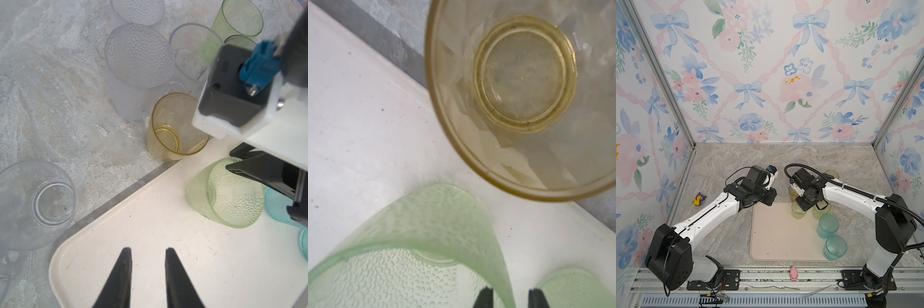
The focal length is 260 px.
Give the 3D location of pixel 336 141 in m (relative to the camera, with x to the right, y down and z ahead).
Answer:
(-0.065, -0.006, 0.155)

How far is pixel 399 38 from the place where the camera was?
14.4cm

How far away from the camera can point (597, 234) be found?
0.503 feet

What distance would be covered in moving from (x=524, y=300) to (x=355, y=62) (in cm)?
16.6

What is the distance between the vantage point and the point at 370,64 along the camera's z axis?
144mm

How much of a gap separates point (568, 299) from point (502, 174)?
3.93 inches

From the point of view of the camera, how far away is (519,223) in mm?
157

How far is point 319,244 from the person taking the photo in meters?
0.170

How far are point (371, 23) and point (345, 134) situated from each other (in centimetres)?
5.5

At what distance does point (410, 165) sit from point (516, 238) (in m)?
0.076

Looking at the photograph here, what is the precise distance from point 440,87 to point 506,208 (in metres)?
0.102

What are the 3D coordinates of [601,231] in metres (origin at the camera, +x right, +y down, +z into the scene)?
(0.089, 0.047, 0.151)

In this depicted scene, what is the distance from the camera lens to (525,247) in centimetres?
16.0

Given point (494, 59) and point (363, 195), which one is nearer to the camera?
point (494, 59)

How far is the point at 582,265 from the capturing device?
0.160 m

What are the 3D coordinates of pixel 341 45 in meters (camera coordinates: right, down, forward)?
(-0.058, -0.051, 0.144)

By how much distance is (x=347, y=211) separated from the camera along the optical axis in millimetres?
164

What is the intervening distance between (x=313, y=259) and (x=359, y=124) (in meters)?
0.082

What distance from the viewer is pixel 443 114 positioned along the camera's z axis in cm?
7.2

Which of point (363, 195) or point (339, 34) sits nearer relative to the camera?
point (339, 34)
